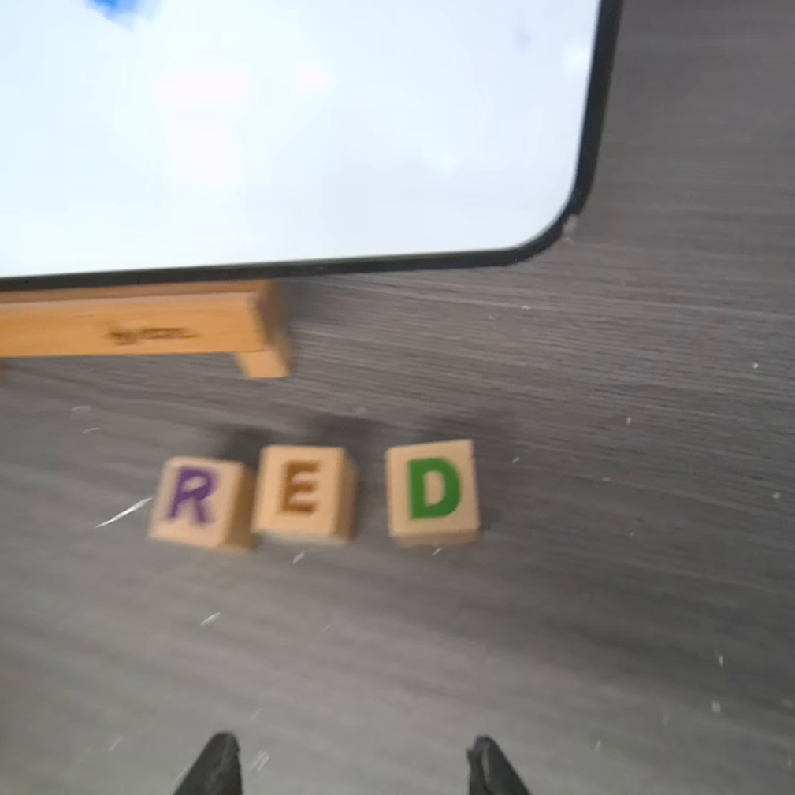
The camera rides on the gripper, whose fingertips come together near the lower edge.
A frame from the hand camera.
how far forward must the claw go to be level with the wooden stand at pixel (174,318)
Answer:
Approximately 128 millimetres.
left shift needed to align gripper with the wooden stand at pixel (174,318)?
Answer:
yes
Camera frame question: should the TCP go up or down to point at the wooden stand at pixel (174,318)?
Answer:
I'd say up.
